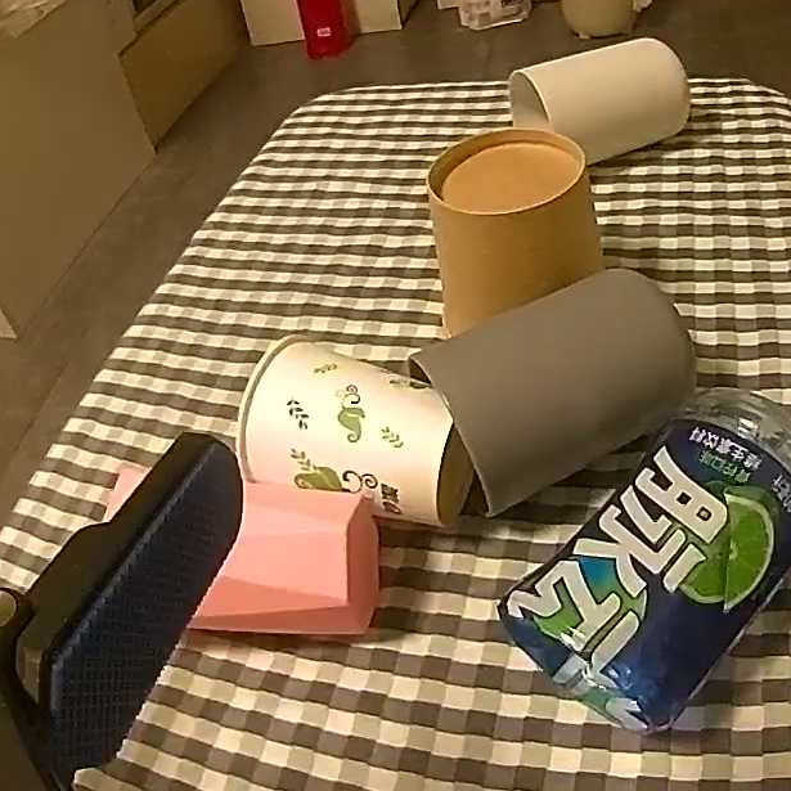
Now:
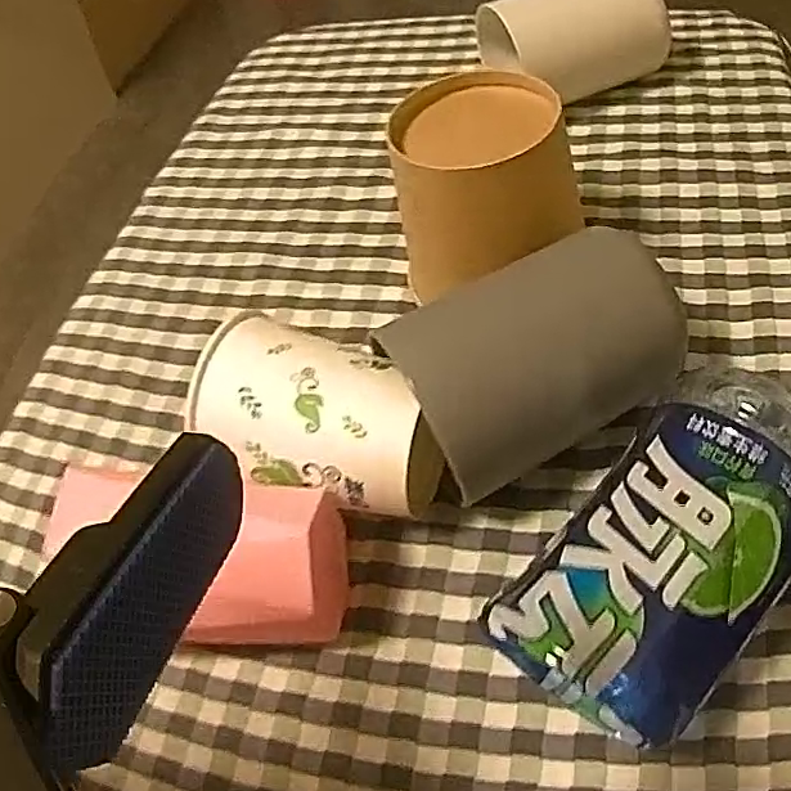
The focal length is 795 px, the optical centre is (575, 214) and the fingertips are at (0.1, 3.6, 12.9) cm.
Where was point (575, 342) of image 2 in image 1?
[591, 371]
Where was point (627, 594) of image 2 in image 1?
[631, 580]
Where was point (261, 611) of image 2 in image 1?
[298, 600]
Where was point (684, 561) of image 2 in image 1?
[684, 552]
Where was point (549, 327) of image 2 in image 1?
[569, 357]
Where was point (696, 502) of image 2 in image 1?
[696, 501]
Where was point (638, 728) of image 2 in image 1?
[640, 714]
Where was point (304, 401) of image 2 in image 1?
[347, 414]
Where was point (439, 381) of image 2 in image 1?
[468, 403]
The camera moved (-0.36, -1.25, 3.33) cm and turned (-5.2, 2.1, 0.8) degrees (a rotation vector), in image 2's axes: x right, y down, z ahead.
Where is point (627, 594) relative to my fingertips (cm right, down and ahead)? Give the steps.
Same point in image 1: (631, 580)
Lens distortion: noticeable, but triangulation still works here
Corrected for the turn = (631, 580) rotated by (5.2, -2.1, -0.8) degrees = (605, 495)
Disparity in y = 495 − 594 = -99 px
Pixels from centre = 495 − 214 = 281 px
Depth = (focal length × move down − pixels from centre × move ahead) ÷ disparity = (795 × (-1.25) − 281 × 3.33) ÷ (-99) = (-993.75 − 935.73) ÷ (-99) = -1929.48 ÷ (-99) = 19.5 cm
Right of the camera ≈ 1.4 cm
Down from the camera ≈ 10.2 cm
Offset = (right, down, depth) − fingertips = (1.4, 10.2, 19.5) − (0.1, 3.6, 12.9) = (1.3, 6.6, 6.6) cm
Between the fingers? no
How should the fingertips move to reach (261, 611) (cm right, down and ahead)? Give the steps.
Same point in image 1: (298, 600)
Lens distortion: noticeable, but triangulation still works here
Corrected for the turn = (298, 600) rotated by (5.2, -2.1, -0.8) degrees = (281, 523)
Disparity in y = 523 − 611 = -88 px
Pixels from centre = 523 − 214 = 309 px
Depth = (focal length × move down − pixels from centre × move ahead) ÷ disparity = (795 × (-1.25) − 309 × 3.33) ÷ (-88) = (-993.75 − 1028.97) ÷ (-88) = -2022.72 ÷ (-88) = 23.0 cm
Right of the camera ≈ -10.6 cm
Down from the camera ≈ 13.4 cm
Offset = (right, down, depth) − fingertips = (-10.6, 13.4, 23.0) − (0.1, 3.6, 12.9) = (-10.7, 9.8, 10.1) cm
Between the fingers? no
